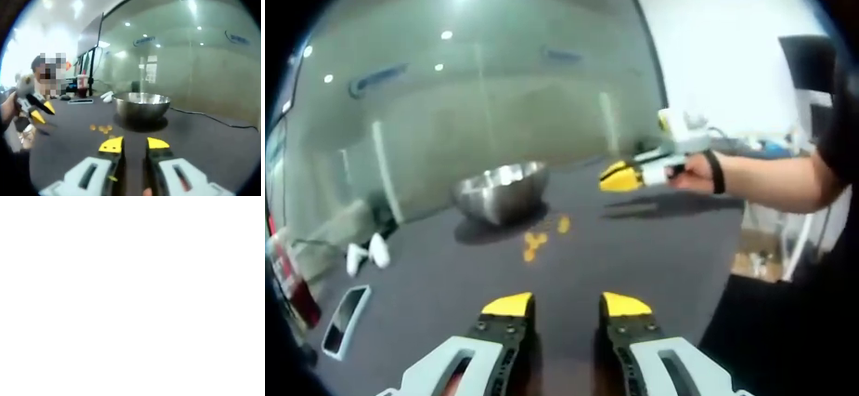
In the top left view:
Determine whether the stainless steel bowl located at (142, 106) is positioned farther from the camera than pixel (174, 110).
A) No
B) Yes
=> A) No
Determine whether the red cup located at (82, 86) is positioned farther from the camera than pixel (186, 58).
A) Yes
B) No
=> A) Yes
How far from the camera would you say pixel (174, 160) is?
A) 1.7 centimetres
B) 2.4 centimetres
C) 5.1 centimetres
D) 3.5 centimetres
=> C) 5.1 centimetres
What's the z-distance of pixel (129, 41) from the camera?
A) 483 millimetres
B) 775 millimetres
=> B) 775 millimetres
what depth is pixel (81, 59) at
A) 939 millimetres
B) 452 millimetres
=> A) 939 millimetres
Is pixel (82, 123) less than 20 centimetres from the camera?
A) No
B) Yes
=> A) No
